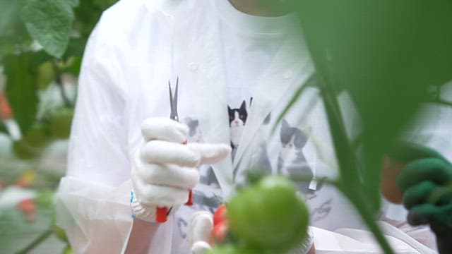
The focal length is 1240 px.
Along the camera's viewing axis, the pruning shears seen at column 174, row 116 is 1.774 m out.
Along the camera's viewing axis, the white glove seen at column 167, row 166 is 1.593 m out.
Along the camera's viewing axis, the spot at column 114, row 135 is 1.978 m out.
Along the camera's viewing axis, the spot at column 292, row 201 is 0.870 m out.
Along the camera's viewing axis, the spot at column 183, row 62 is 1.955 m out.
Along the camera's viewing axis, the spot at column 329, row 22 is 0.764 m out.
